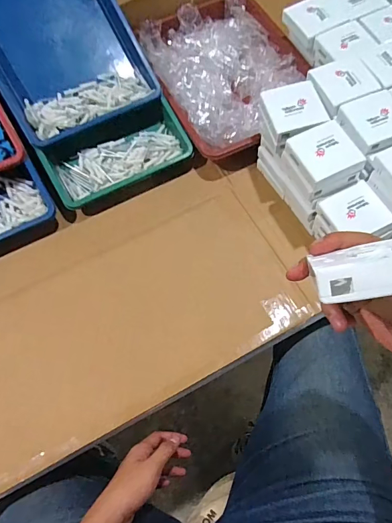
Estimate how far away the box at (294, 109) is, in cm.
58.4
